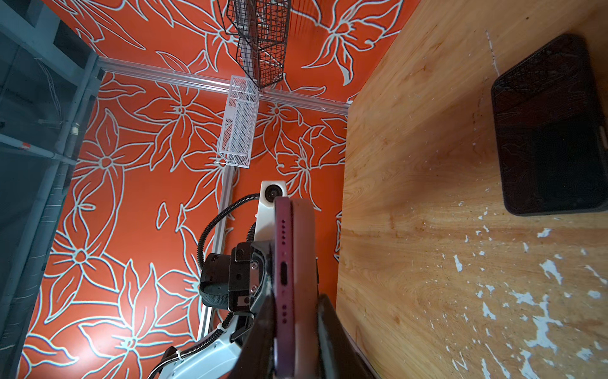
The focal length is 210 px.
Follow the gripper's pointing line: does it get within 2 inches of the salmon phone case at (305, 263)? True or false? true
